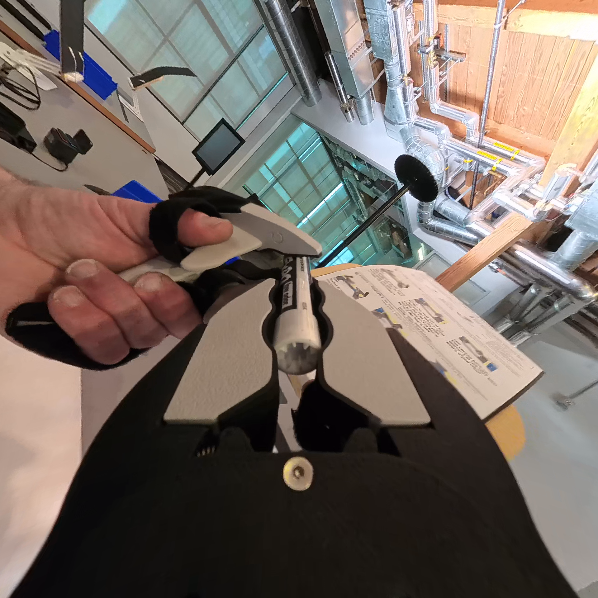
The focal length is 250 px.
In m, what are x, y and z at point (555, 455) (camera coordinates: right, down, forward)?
(3.203, 1.952, 3.129)

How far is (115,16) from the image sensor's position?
10.500 feet

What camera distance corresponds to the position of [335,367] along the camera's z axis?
3.06 inches

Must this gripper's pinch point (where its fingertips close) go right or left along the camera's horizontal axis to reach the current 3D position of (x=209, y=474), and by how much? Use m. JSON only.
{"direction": "left", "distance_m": 0.017}

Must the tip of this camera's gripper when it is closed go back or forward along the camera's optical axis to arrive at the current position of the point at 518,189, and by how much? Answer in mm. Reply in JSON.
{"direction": "forward", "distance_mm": 2158}

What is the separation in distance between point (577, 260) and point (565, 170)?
1.034 meters

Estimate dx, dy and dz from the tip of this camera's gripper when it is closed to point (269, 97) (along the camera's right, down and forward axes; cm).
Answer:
(-52.0, -358.6, 434.0)

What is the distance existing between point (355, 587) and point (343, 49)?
4.052 m

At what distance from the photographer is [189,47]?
3.688 meters

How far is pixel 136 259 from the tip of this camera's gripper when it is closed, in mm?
104

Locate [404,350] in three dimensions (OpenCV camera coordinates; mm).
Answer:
(36, 18, 85)

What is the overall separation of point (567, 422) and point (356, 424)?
483.1 centimetres

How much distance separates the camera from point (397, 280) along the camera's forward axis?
467mm

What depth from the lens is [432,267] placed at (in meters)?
3.978

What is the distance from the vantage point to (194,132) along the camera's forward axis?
4385 millimetres

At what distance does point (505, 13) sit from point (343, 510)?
3.141 metres

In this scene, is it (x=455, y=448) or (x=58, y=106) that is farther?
(x=58, y=106)

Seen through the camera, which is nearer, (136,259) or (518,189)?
(136,259)

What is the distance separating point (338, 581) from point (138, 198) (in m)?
0.631

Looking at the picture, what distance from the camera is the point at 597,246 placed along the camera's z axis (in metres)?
2.034

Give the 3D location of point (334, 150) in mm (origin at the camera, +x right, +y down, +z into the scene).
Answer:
(696, -2895, 4895)

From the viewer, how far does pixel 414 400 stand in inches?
2.70

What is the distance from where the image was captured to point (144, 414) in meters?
0.064

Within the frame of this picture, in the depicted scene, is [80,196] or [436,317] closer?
[80,196]

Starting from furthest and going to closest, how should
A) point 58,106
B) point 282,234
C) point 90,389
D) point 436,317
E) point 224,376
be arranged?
1. point 58,106
2. point 436,317
3. point 90,389
4. point 282,234
5. point 224,376

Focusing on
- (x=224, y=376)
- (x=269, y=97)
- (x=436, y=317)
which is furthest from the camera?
(x=269, y=97)

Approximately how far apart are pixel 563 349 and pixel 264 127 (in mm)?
5811
